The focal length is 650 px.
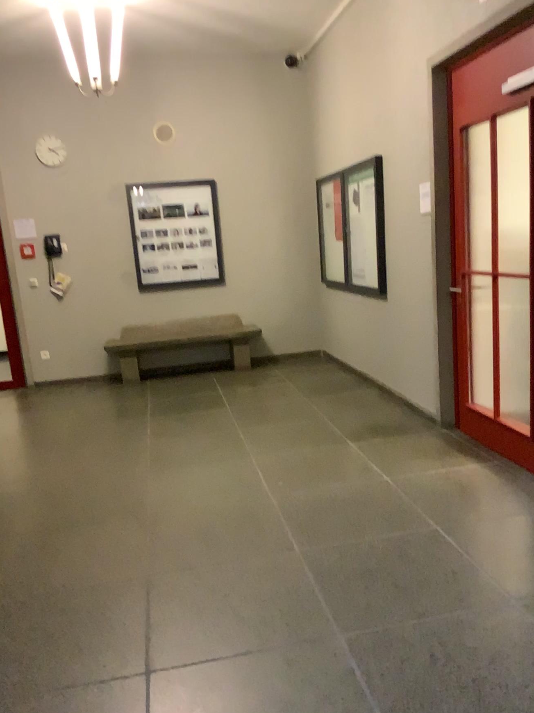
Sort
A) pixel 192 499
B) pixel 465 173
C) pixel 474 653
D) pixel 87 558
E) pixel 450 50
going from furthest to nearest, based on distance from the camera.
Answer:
1. pixel 465 173
2. pixel 450 50
3. pixel 192 499
4. pixel 87 558
5. pixel 474 653

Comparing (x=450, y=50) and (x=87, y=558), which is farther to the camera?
(x=450, y=50)

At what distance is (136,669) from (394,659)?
0.87 m

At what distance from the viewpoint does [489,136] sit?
151 inches

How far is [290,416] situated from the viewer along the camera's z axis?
196 inches

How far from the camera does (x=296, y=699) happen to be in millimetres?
2010

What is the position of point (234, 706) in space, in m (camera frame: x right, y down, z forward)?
(-0.10, 1.08, 2.01)

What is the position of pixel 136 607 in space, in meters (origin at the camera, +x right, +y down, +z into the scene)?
(-0.52, 1.00, 2.59)

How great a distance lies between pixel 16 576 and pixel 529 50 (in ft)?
11.3

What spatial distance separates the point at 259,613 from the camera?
2.48 meters

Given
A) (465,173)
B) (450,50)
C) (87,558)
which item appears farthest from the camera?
(465,173)

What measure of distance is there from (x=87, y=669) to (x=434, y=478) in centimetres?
209

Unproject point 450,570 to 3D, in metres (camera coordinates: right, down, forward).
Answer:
(0.75, 0.88, 2.65)

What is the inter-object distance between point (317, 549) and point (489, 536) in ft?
2.52

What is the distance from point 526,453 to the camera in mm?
3515

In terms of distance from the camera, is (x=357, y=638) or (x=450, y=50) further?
(x=450, y=50)

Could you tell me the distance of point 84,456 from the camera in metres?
4.44

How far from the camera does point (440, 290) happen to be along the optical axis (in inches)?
172

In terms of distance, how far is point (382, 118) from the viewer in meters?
5.00

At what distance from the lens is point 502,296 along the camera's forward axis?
150 inches

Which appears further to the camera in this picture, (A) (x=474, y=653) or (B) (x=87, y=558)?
(B) (x=87, y=558)

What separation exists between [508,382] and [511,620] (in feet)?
5.94

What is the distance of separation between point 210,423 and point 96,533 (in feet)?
5.93
